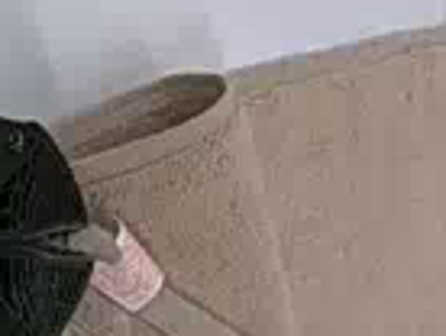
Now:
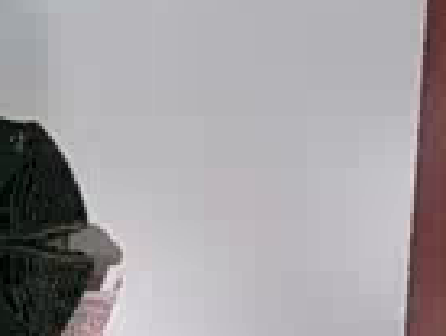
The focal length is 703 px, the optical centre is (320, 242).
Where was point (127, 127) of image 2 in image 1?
out of view
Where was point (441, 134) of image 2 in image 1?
out of view
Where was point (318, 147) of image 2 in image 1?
out of view
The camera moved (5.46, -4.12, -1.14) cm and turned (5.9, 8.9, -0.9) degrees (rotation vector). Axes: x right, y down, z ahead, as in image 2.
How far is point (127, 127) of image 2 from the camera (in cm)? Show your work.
Same point in image 1: out of view, so can't triangulate
Depth by eye ~ 34.2 cm
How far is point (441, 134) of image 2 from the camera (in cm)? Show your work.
Same point in image 1: out of view, so can't triangulate
Depth by eye ~ 269.9 cm
